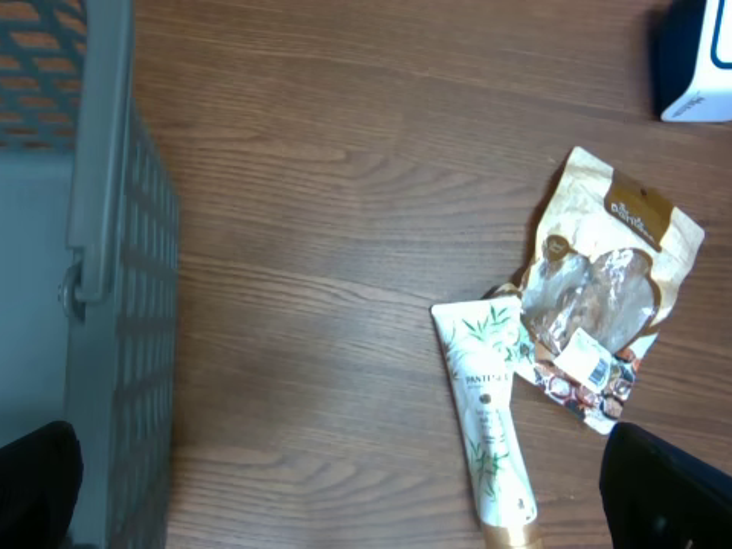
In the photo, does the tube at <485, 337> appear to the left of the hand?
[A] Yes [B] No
[B]
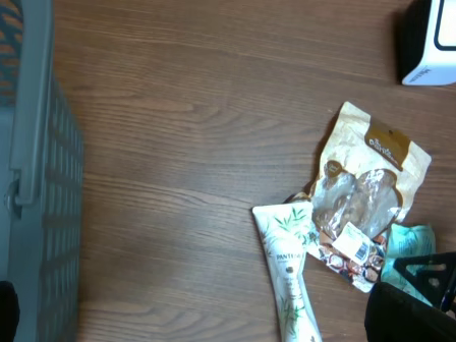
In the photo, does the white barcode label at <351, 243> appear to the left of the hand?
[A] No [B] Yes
[A]
